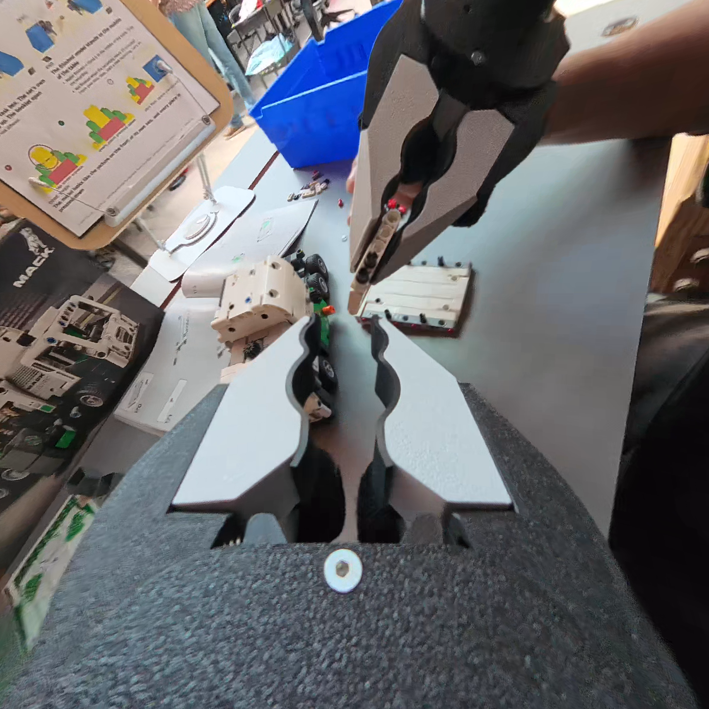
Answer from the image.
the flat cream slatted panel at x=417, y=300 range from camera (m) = 0.28
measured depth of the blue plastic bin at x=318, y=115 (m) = 0.43
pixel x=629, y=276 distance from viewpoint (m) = 0.23
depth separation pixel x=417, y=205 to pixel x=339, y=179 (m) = 0.32
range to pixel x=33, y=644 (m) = 0.28
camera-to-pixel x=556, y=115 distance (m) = 0.25
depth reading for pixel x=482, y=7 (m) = 0.15
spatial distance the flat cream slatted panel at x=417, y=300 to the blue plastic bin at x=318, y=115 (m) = 0.34
